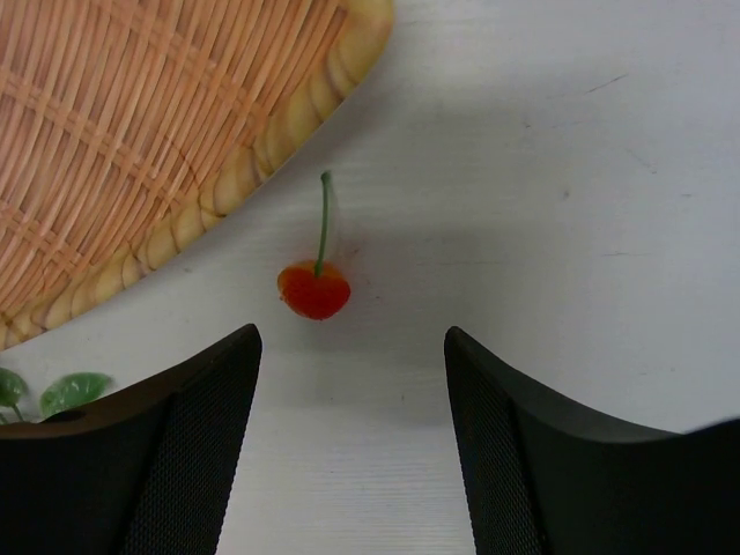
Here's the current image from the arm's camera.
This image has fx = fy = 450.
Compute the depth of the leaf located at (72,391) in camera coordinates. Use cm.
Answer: Roughly 20 centimetres.
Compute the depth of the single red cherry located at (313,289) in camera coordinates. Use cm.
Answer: Roughly 16 centimetres.
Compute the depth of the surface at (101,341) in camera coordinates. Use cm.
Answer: Roughly 19 centimetres.
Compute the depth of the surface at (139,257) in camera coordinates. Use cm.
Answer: Roughly 13 centimetres.
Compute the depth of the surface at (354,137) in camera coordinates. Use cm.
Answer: Roughly 15 centimetres.
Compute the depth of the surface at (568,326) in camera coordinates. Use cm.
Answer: Roughly 18 centimetres.
